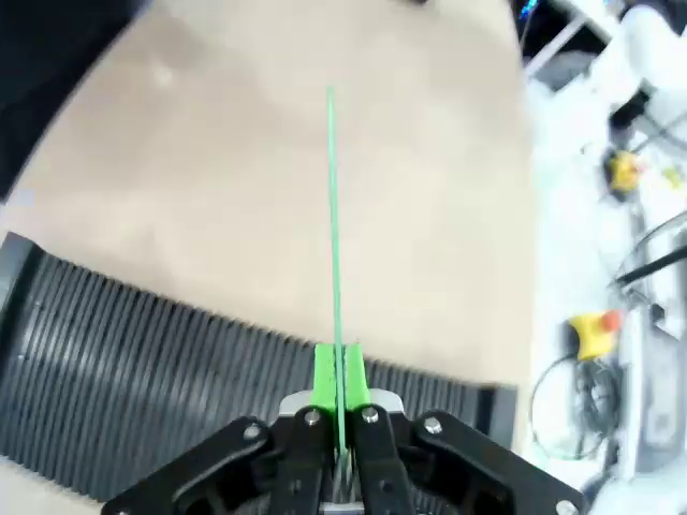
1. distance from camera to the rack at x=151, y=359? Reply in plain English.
The rack at x=151, y=359 sits 26.7 cm from the camera.
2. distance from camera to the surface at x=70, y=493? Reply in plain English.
The surface at x=70, y=493 sits 20.8 cm from the camera.
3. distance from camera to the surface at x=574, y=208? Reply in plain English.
The surface at x=574, y=208 sits 77.6 cm from the camera.
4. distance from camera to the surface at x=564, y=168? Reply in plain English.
The surface at x=564, y=168 sits 80.2 cm from the camera.
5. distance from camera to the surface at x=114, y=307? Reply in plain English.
The surface at x=114, y=307 sits 27.0 cm from the camera.
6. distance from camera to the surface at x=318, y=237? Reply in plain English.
The surface at x=318, y=237 sits 37.2 cm from the camera.
